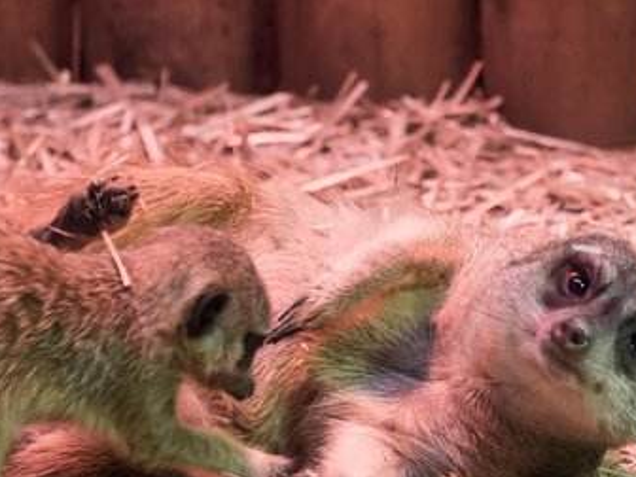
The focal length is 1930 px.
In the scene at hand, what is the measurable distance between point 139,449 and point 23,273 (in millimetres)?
467

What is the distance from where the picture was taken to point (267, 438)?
182 inches

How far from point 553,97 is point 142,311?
8.75 feet

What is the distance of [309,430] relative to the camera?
4.55 meters

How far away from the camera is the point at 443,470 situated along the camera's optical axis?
4.43m

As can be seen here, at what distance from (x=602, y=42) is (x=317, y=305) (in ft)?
6.80

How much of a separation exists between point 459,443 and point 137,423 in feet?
2.67

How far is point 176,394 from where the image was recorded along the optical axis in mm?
4124

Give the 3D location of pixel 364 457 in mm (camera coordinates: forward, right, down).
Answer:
(4344, 105, 494)

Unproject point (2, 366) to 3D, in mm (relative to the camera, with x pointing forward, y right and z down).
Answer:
(3853, -635, 257)

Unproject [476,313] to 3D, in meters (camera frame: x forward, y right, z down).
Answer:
(4.58, 0.37, 0.18)

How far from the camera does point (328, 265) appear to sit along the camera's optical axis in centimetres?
471

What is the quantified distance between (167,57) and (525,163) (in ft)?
4.41

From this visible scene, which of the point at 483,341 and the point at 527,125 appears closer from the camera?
the point at 483,341

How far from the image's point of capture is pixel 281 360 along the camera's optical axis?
4627 mm

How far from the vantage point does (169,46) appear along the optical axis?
6.64 meters

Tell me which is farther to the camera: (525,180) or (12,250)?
(525,180)

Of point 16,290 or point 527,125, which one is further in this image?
point 527,125

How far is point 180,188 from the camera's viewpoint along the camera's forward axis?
4761 millimetres

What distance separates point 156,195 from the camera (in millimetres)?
4711

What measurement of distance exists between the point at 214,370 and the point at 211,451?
7.8 inches
